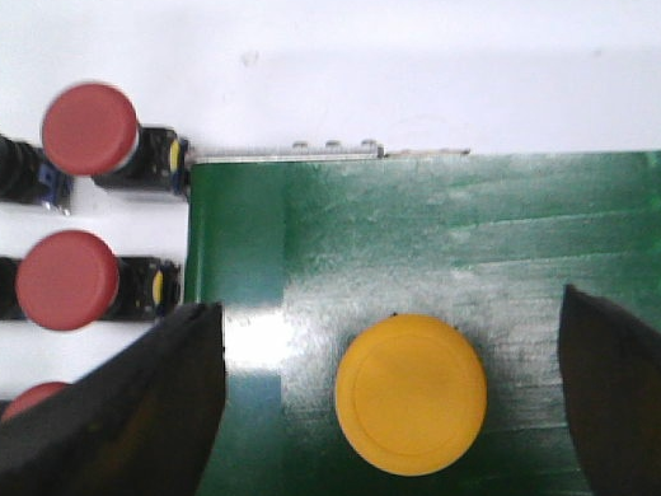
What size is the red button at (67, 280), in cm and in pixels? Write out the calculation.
True size ≈ 3.8 cm
Opposite edges: (21, 303), (114, 257)
Size in the image = √((114 − 21)² + (303 − 257)²) = 104 px
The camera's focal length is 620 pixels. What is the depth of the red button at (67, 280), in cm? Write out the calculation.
Distance = focal length × true size / size in the image = 620 × 3.8 / 104 = 22.7 cm
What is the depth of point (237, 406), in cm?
22.9
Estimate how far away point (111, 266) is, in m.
0.238
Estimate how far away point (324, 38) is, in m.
0.334
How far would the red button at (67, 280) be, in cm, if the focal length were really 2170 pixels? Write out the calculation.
Distance = focal length × true size / size in the image = 2170 × 3.8 / 104 = 79.3 cm
